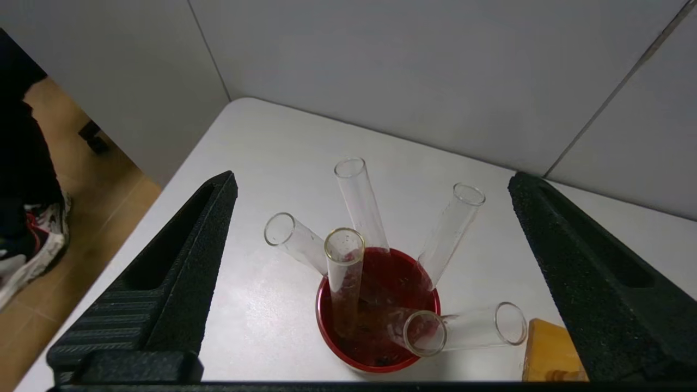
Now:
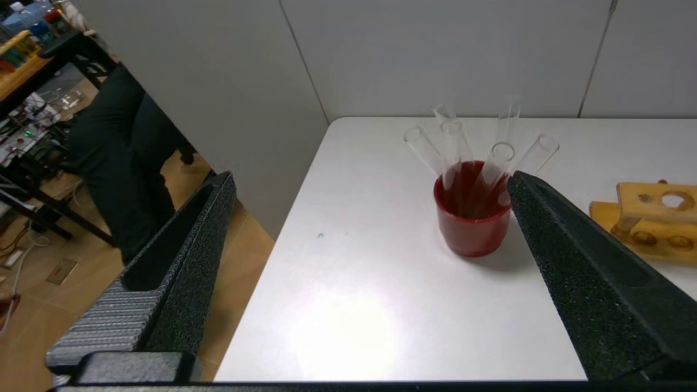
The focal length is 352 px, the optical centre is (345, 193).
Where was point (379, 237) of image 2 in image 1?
[246, 304]
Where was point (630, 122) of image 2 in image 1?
[598, 201]
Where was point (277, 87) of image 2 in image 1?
[156, 33]
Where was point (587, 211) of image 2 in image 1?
[523, 322]
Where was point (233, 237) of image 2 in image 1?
[131, 185]
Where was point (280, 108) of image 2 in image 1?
[162, 62]
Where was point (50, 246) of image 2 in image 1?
out of view
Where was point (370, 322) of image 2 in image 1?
out of view
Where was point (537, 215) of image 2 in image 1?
on the gripper
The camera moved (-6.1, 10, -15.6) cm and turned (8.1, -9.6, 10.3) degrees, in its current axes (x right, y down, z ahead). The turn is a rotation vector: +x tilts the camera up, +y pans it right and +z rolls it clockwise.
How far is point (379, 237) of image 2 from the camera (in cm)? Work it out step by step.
Match in image 1: (246, 304)
Lens distortion: small
Corrected for the turn = (246, 304) rotated by (-8.1, 9.6, -10.3) degrees = (330, 369)
Shift in y = 369 − 237 = 132 px
Pixels from centre = 369 − 193 = 176 px
Depth = (focal length × move down − pixels from centre × move ahead) / shift = (352 × 10 − 176 × (-15.6)) / 132 = (3520 − (-2745.6)) / 132 = 6265.6 / 132 = 47.5 cm
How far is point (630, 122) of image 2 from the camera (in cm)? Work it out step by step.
Match in image 1: (598, 201)
Lens distortion: small
Corrected for the turn = (598, 201) rotated by (-8.1, 9.6, -10.3) degrees = (704, 197)
Shift in y = 197 − 122 = 75 px
Pixels from centre = 197 − 193 = 4 px
Depth = (focal length × move down − pixels from centre × move ahead) / shift = (352 × 10 − 4 × (-15.6)) / 75 = (3520 − (-62.4)) / 75 = 3582.4 / 75 = 47.8 cm
